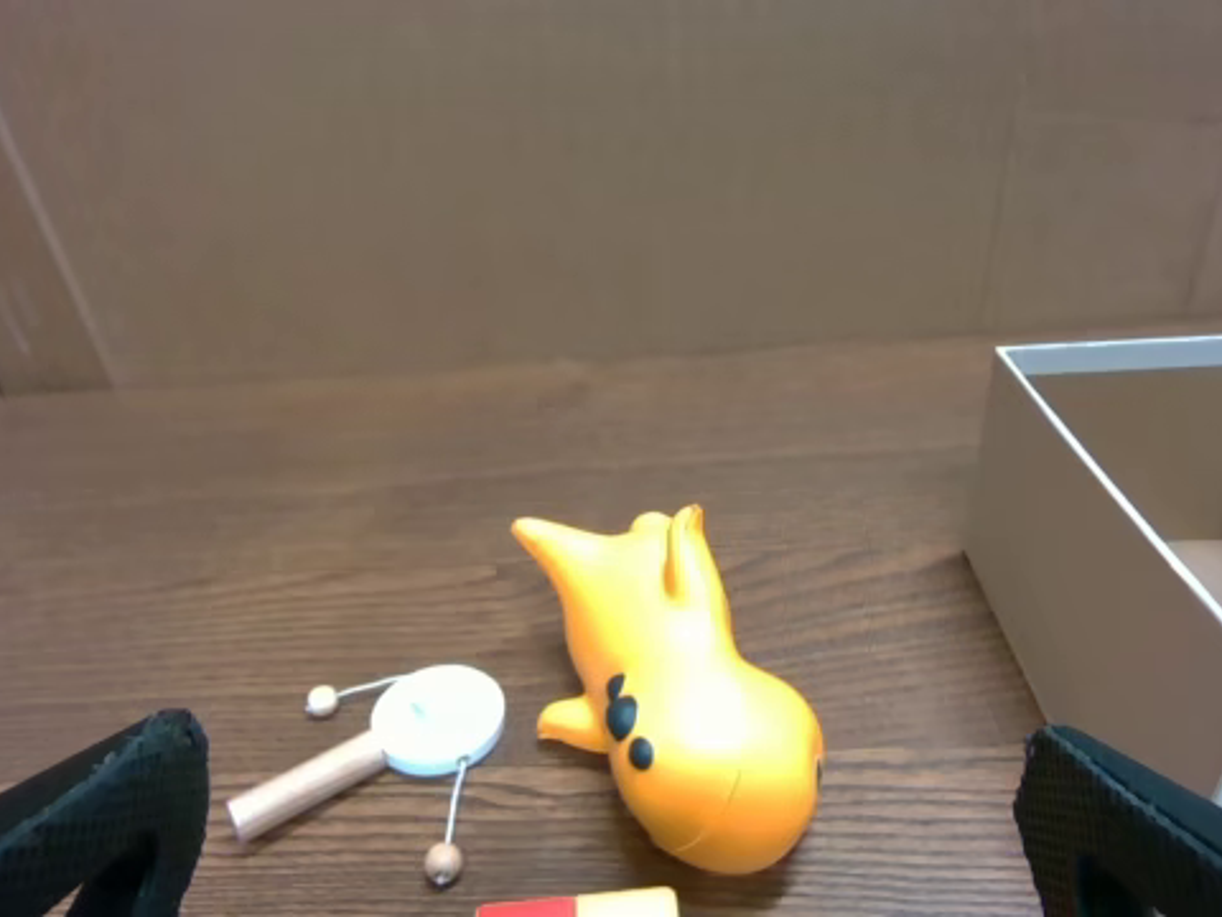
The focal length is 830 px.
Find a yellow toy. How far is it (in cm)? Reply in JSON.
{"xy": [701, 724], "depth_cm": 23.6}
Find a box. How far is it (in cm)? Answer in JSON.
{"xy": [1154, 441], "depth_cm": 34.8}
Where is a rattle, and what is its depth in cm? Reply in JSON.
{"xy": [441, 709], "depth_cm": 31.4}
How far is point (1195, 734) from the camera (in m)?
0.204
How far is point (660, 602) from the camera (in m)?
0.278
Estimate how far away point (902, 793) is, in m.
0.279
